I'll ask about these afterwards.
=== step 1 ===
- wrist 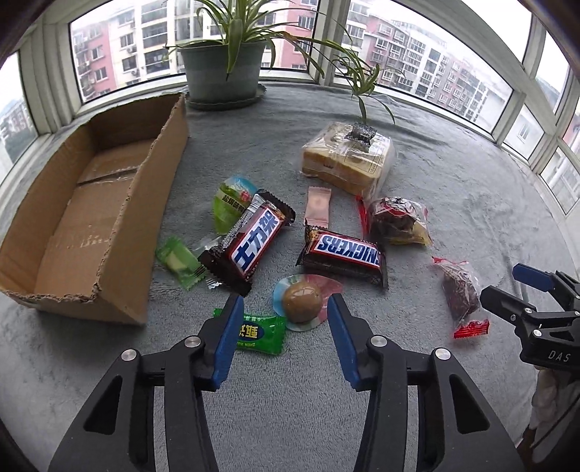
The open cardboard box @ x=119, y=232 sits 96 millimeters from the camera.
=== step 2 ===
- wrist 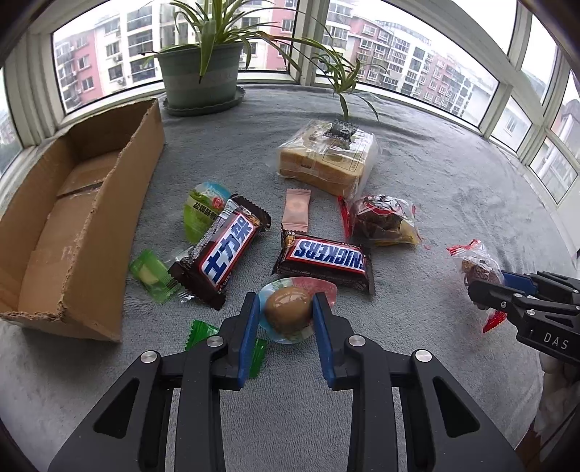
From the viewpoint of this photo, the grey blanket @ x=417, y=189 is 242 millimeters away.
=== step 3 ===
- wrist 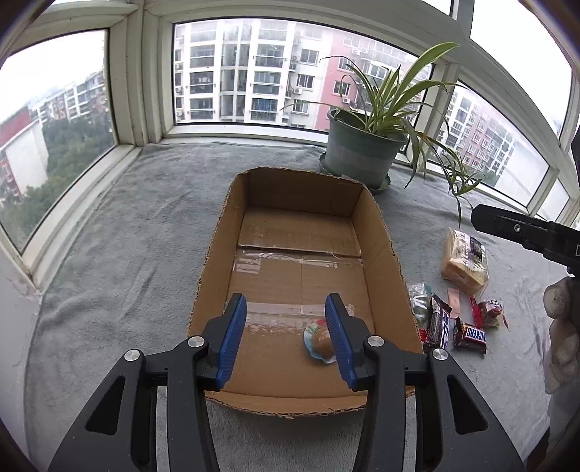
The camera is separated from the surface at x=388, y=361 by 63 millimeters.
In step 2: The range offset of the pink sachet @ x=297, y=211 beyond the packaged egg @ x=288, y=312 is 78 millimeters.
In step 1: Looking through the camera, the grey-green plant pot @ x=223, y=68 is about 243 millimeters away.
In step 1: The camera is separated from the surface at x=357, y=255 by 156 millimeters.
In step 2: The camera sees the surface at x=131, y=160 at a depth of 139 millimeters.
